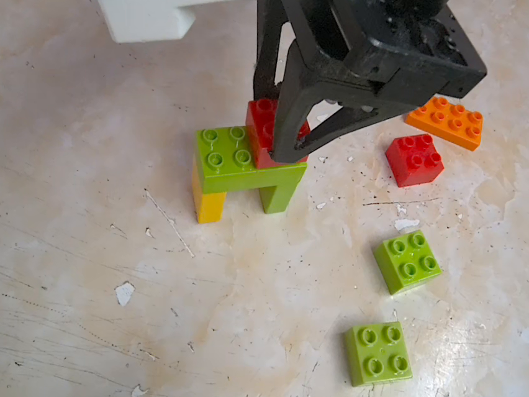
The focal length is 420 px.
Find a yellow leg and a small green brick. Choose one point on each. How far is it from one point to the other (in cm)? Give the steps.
Yellow leg: at (209, 203), depth ≈ 26.5 cm
Small green brick: at (379, 358), depth ≈ 24.8 cm
Gap in the image plane ≈ 13.5 cm
Depth gap = 26.5 − 24.8 = 1.7 cm
Straight-line distance = √(gap in the image plane² + depth gap²) = √(13.5² + 1.7²) = 13.6 cm
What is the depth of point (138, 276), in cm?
26.5
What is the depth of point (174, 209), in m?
0.289
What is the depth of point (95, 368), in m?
0.238
